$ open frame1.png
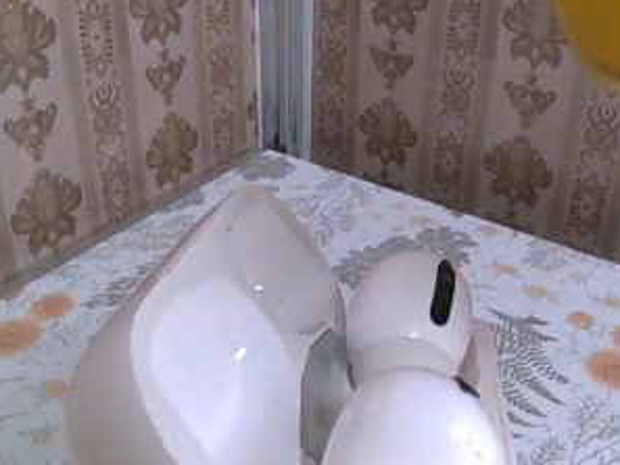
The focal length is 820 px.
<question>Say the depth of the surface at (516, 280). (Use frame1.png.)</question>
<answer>around 62.8 centimetres</answer>
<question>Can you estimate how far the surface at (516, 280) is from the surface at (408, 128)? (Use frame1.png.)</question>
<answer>around 23.1 centimetres</answer>
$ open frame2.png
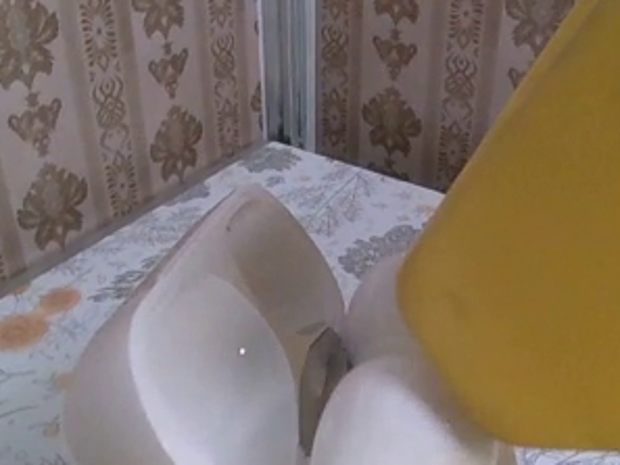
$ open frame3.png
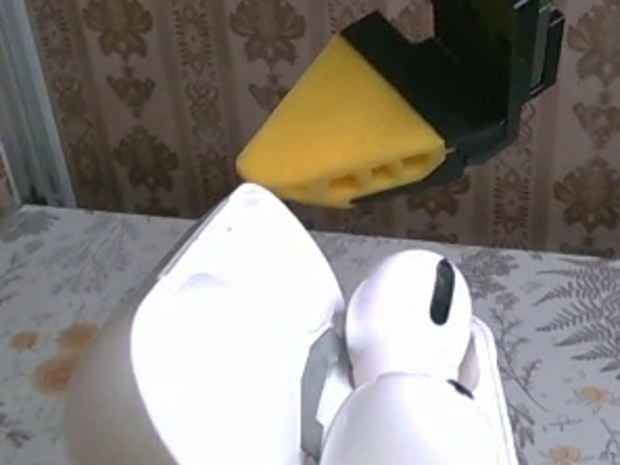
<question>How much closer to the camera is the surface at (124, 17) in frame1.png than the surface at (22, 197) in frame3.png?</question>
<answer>17.1 centimetres</answer>
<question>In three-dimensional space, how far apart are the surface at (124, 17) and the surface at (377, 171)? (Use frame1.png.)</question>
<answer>around 30.0 centimetres</answer>
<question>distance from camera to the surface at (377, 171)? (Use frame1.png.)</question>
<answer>around 84.7 centimetres</answer>
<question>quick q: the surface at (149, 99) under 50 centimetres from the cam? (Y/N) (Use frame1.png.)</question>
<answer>N</answer>
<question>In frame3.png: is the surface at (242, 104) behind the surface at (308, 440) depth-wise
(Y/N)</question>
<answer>Y</answer>
